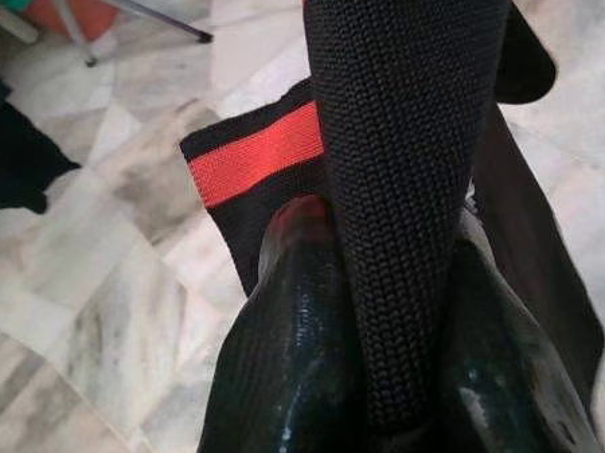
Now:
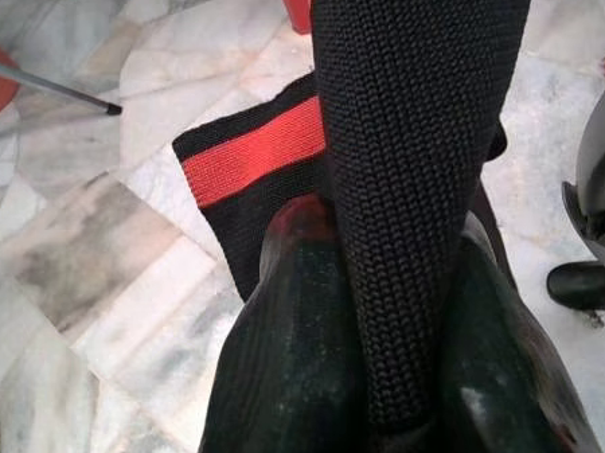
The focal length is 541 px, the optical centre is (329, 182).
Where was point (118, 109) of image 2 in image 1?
[209, 37]
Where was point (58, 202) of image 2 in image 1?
[152, 125]
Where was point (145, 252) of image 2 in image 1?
hidden
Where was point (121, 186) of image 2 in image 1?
[210, 112]
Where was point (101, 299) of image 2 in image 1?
[189, 217]
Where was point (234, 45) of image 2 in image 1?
out of view
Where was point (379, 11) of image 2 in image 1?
on the gripper
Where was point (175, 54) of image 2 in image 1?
out of view
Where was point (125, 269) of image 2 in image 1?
hidden
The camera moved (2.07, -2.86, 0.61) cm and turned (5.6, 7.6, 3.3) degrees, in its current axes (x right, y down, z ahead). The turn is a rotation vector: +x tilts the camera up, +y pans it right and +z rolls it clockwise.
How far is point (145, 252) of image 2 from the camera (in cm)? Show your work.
Same point in image 1: hidden, so can't triangulate
Estimated depth ~ 103.1 cm
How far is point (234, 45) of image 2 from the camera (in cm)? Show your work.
Same point in image 1: out of view, so can't triangulate
Estimated depth ~ 119.5 cm
